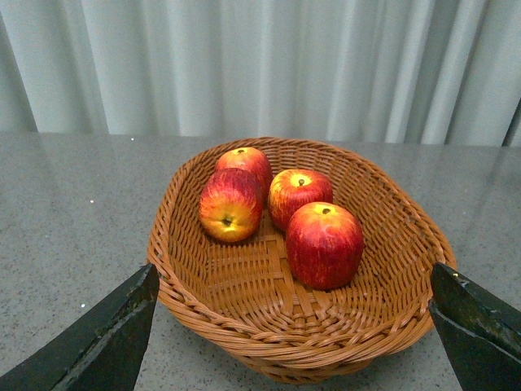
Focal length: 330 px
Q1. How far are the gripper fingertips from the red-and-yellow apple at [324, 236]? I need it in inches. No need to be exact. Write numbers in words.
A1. six inches

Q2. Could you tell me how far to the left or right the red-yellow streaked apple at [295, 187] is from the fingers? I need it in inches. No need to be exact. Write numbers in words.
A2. one inch to the right

